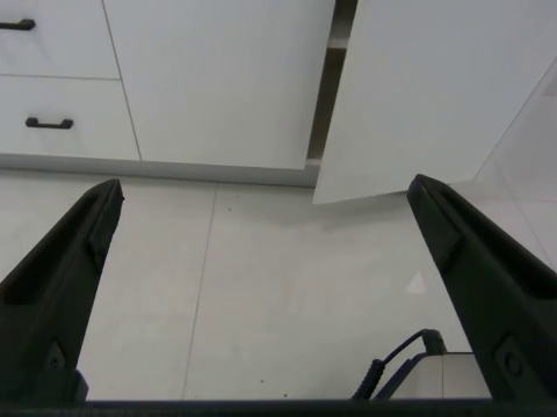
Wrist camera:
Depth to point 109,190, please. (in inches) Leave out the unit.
4.4
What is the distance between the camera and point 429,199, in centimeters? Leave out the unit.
11.5
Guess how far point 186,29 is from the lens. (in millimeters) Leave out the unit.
641
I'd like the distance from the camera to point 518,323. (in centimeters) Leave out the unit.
8.1
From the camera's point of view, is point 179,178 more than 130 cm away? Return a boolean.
False
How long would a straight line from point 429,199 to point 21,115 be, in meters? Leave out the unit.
0.900
